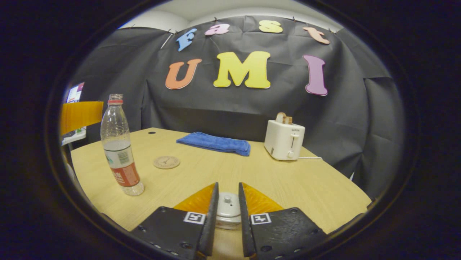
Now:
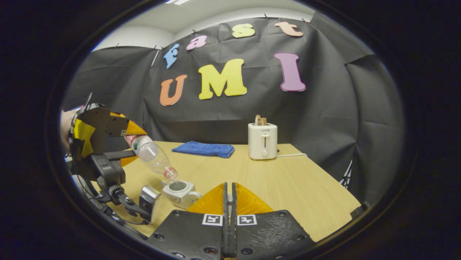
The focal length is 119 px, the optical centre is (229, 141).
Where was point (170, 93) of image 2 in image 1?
[179, 77]
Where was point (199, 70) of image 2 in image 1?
[218, 56]
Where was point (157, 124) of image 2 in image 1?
[158, 109]
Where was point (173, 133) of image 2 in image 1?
[175, 120]
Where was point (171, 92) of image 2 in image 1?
[181, 76]
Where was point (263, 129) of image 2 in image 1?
[293, 128]
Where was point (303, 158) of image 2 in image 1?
[321, 162]
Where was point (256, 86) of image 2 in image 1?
[281, 83]
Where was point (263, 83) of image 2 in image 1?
[288, 81]
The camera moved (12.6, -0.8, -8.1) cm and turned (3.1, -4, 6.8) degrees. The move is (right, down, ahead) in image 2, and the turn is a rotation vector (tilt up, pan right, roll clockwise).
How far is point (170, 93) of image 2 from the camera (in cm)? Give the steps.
Same point in image 1: (179, 77)
Lens distortion: too large to triangulate
Depth ≈ 95.5 cm
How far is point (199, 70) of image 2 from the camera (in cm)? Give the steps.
Same point in image 1: (218, 56)
Lens distortion: too large to triangulate
Depth ≈ 79.7 cm
